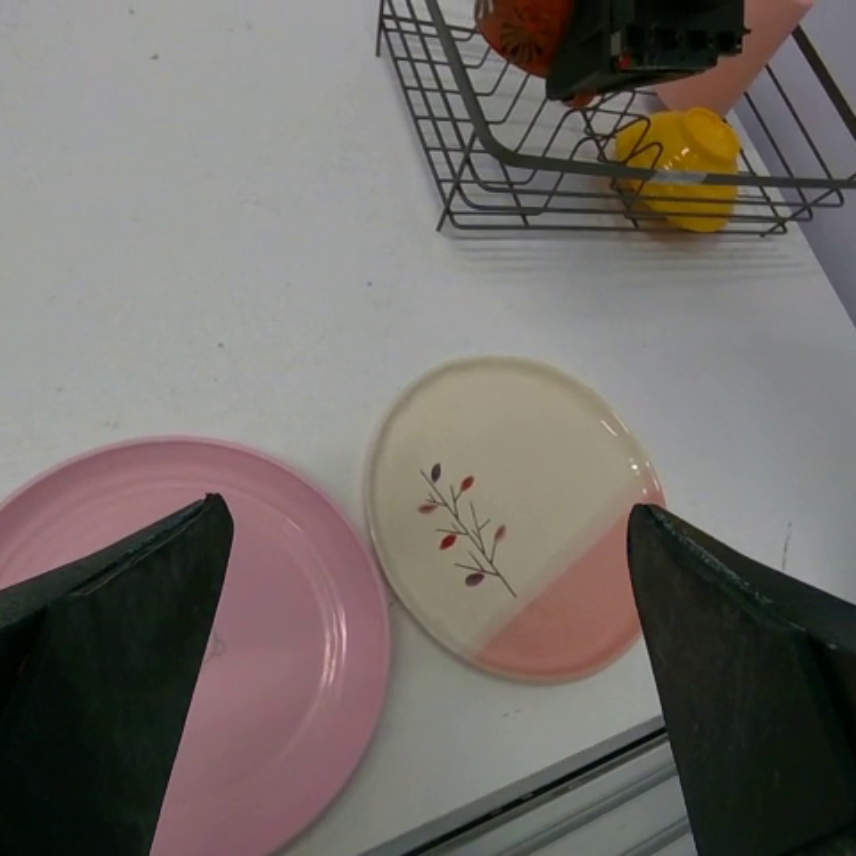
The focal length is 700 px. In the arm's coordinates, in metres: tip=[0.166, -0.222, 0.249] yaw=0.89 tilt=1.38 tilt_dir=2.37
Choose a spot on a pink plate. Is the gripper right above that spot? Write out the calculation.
Pink plate: pixel (288, 699)
Spot straight below the gripper: (236, 667)
Gap right in the image ≈ 0.027 m
Gap up in the image ≈ -0.013 m
Image right, in the arm's axes = (cos(yaw), sin(yaw)) = (cos(0.89), sin(0.89)) = (0.629, 0.777)
Image up, in the arm's axes = (-sin(yaw), cos(yaw)) = (-0.777, 0.629)
Move = gap right × image right + gap up × image up = 0.027 × (0.629, 0.777) + (-0.013) × (-0.777, 0.629) = (0.027, 0.013) m
Goal = tip + move = (0.166, -0.222) + (0.027, 0.013) = (0.193, -0.209) m
Distance to move = √(0.027² + 0.013²) = 0.030 m
Lined up (within 0.02 m)? 0.030 ≥ 0.02, so no
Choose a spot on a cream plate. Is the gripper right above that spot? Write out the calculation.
Cream plate: pixel (505, 477)
Spot straight below the gripper: (236, 667)
Gap right in the image ≈ 0.146 m
Gap up in the image ≈ 0.126 m
Image right, in the arm's axes = (cos(yaw), sin(yaw)) = (cos(0.89), sin(0.89)) = (0.629, 0.777)
Image up, in the arm's axes = (-sin(yaw), cos(yaw)) = (-0.777, 0.629)
Move = gap right × image right + gap up × image up = 0.146 × (0.629, 0.777) + 0.126 × (-0.777, 0.629) = (-0.006, 0.193) m
Goal = tip + move = (0.166, -0.222) + (-0.006, 0.193) = (0.160, -0.029) m
Distance to move = √((-0.006)² + 0.193²) = 0.193 m
Lined up (within 0.02 m)? 0.193 ≥ 0.02, so no
